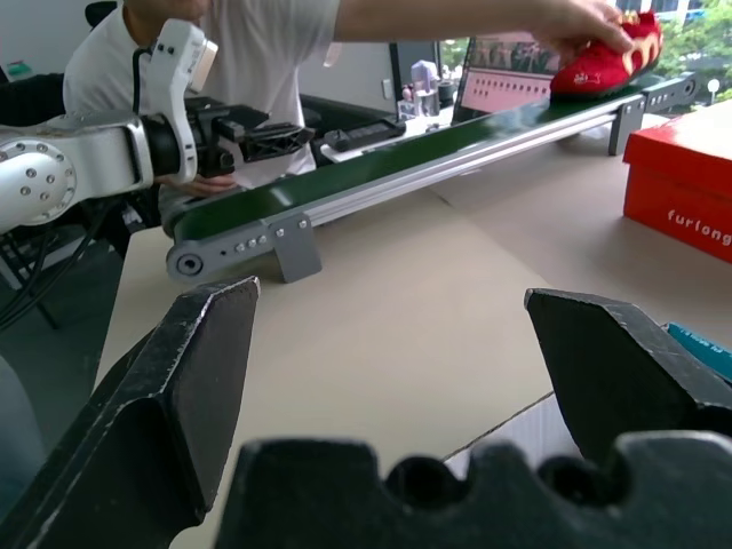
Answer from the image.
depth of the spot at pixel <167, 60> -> 35.2 centimetres
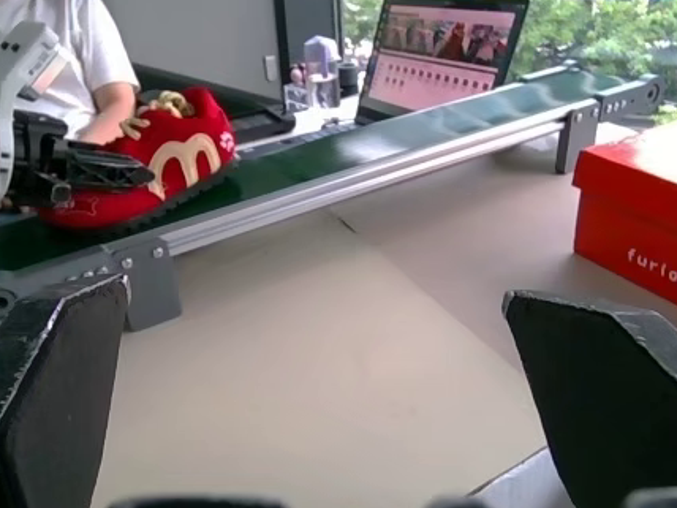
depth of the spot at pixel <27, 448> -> 5.9 centimetres
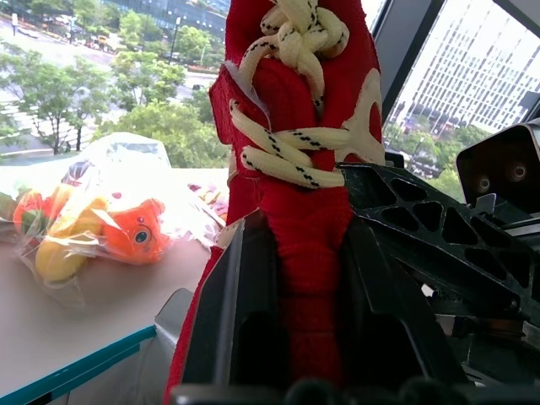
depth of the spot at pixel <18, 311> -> 29.3 centimetres
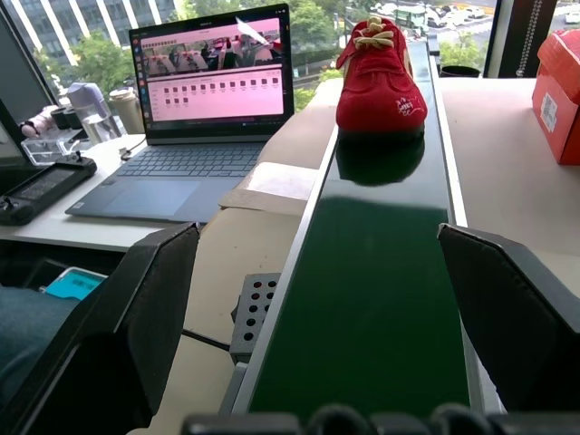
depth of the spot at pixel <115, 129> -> 80.4 centimetres
